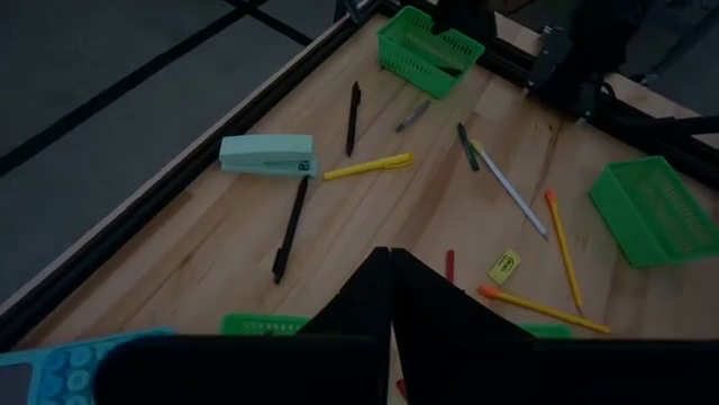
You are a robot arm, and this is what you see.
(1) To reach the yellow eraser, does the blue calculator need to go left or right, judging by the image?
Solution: Right
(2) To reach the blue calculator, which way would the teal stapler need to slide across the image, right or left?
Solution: Left
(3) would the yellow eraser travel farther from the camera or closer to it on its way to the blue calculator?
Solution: Closer
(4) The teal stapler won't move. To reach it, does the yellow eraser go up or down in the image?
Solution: Up
